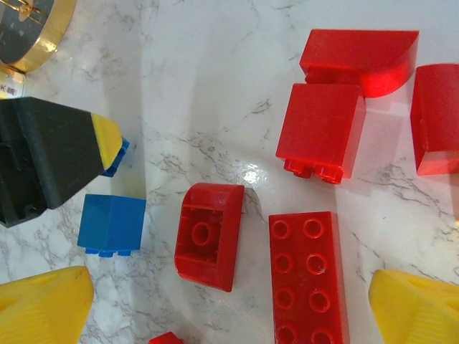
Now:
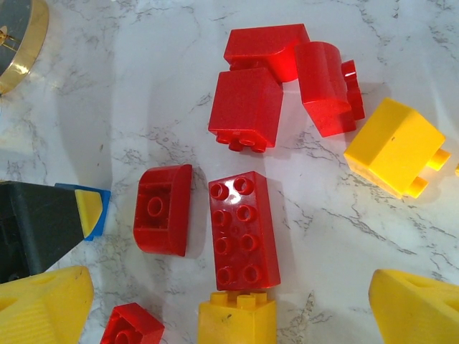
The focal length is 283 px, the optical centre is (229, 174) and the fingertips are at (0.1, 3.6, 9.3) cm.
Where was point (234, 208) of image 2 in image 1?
[304, 256]
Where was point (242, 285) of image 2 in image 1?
out of view
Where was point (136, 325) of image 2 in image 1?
out of view
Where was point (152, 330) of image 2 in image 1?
out of view
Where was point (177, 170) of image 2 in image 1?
[229, 194]
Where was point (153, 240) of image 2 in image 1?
[198, 272]
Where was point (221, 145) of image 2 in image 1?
[288, 172]
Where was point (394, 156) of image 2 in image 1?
out of view
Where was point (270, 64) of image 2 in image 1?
[359, 79]
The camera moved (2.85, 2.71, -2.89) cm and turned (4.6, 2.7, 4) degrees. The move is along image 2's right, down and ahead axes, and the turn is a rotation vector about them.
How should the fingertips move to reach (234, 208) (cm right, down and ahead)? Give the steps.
Match in image 1: (304, 256)
Lens distortion: small
Without the rotation = (304, 256) rotated by (-4.6, -2.7, -4) degrees = (298, 275)
Disparity in y = 275 - 208 = 67 px
Pixels from centre = 275 - 174 = 101 px
Depth = (focal length * move down - pixels from centre * move ahead) / disparity = (283 * 2.71 - 101 * (-2.89)) / 67 = (766.93 - (-291.89)) / 67 = 1058.82 / 67 = 15.8 cm
Right of the camera = (x - centre x) * depth / focal length = (234 - 229) * 15.8 / 283 = 0.3 cm
Down from the camera = (y - centre y) * depth / focal length = (208 - 174) * 15.8 / 283 = 1.9 cm
Offset = (right, down, depth) - fingertips = (0.3, 1.9, 15.8) - (0.1, 3.6, 9.3) = (0.2, -1.7, 6.5) cm
Between the fingers? no
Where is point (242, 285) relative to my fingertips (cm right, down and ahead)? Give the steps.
Match in image 1: out of view, so can't triangulate
Depth: about 14.8 cm
Right of the camera = (x - centre x) * depth / focal length = (242 - 229) * 14.8 / 283 = 0.7 cm
Down from the camera = (y - centre y) * depth / focal length = (285 - 174) * 14.8 / 283 = 5.8 cm
Offset = (right, down, depth) - fingertips = (0.7, 5.8, 14.8) - (0.1, 3.6, 9.3) = (0.6, 2.2, 5.5) cm
Between the fingers? no
